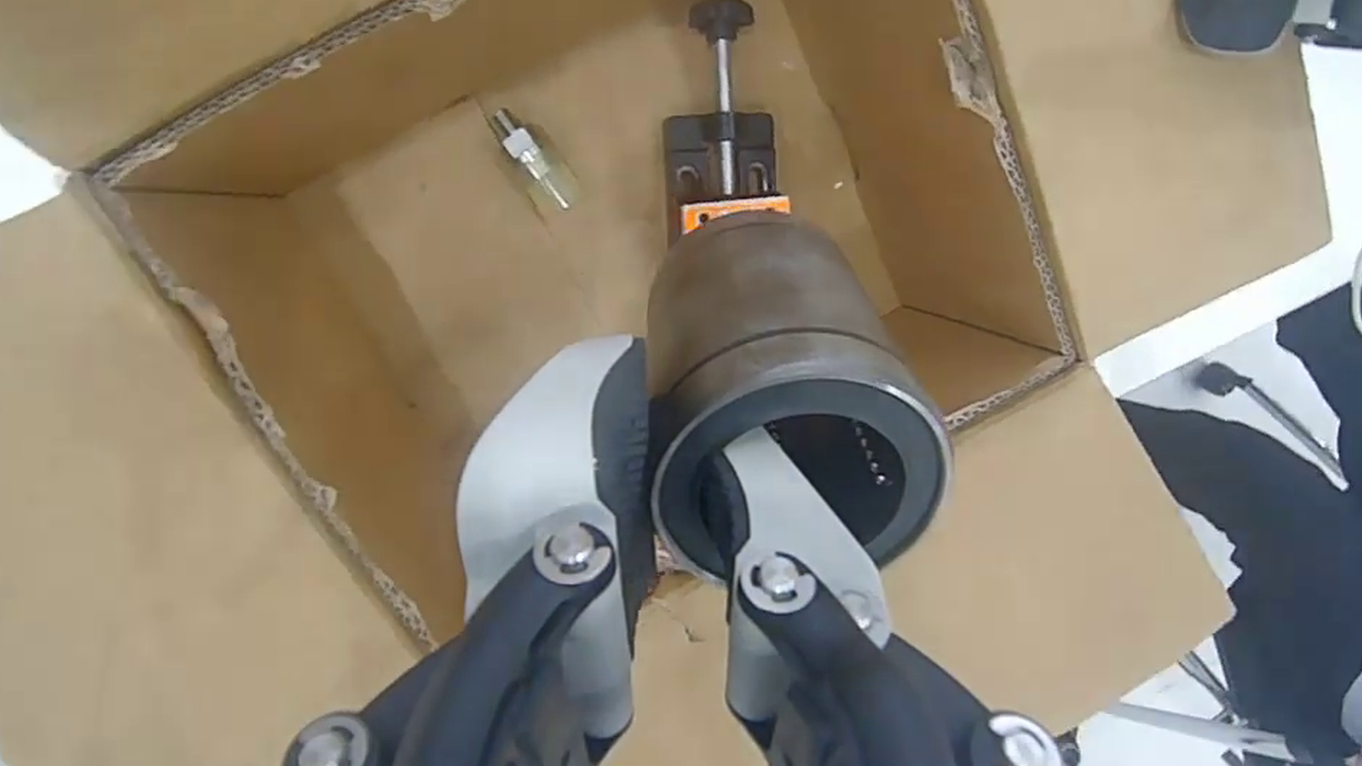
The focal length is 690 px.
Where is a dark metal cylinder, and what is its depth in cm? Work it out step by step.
Position in the image: (769, 332)
Opposite edges: (652, 403), (915, 377)
Apparent span = √((915 - 652)² + (403 - 377)²) = 264 px
True span ≈ 4.7 cm
Distance from the camera = focal length × true span / apparent span = 690 × 4.7 / 264 = 12.3 cm
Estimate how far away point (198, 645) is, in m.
0.233
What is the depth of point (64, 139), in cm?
19.7
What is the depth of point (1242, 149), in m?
0.268
